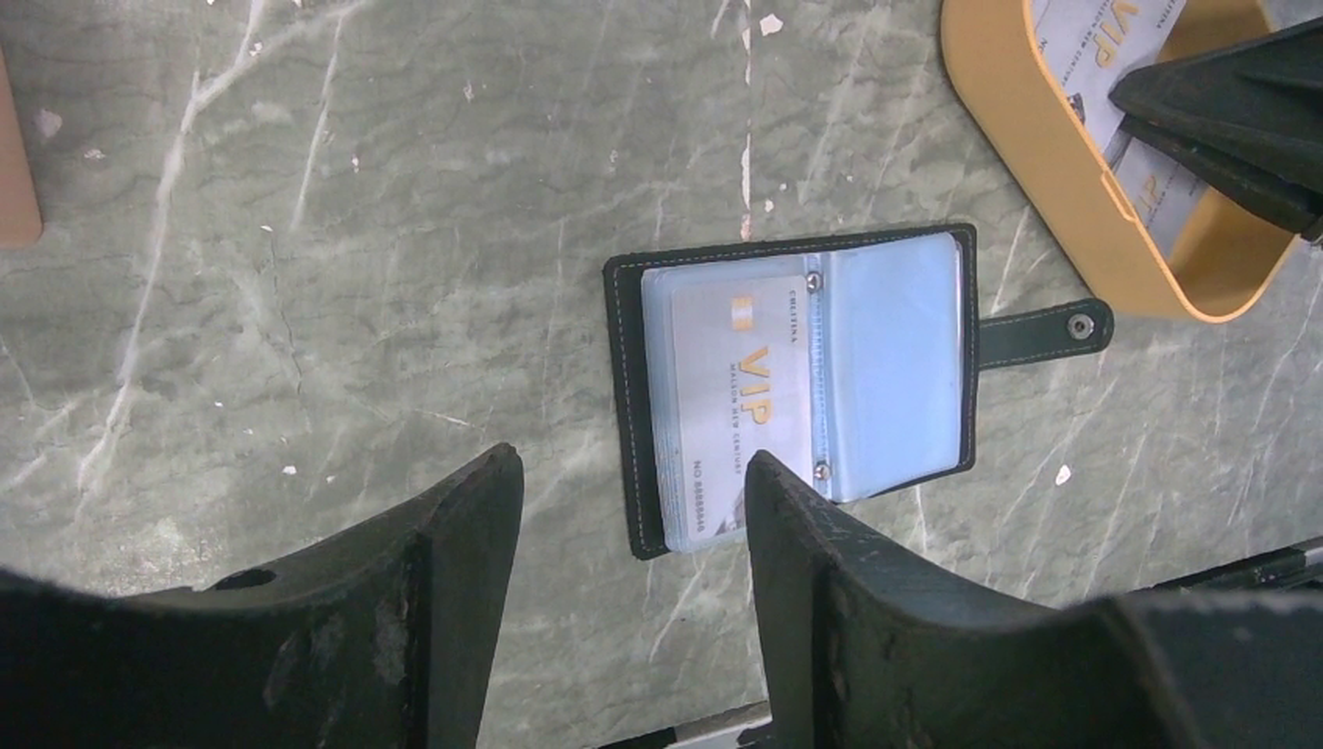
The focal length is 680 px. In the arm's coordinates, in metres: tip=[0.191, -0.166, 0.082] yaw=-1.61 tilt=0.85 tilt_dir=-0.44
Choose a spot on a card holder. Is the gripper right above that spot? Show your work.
Card holder: pixel (897, 336)
Spot straight below the gripper: (545, 404)
Error right in the image ≈ 0.132 m
Error up in the image ≈ 0.022 m
Image right, in the arm's axes = (cos(yaw), sin(yaw)) = (cos(-1.61), sin(-1.61)) = (-0.039, -0.999)
Image up, in the arm's axes = (-sin(yaw), cos(yaw)) = (0.999, -0.039)
Move = error right × image right + error up × image up = 0.132 × (-0.039, -0.999) + 0.022 × (0.999, -0.039) = (0.017, -0.133) m
New position = tip + move = (0.191, -0.166) + (0.017, -0.133) = (0.208, -0.299) m
Length of the move = √(0.017² + (-0.133)²) = 0.134 m
Lined up (within 0.02 m)? 0.134 ≥ 0.02, so no
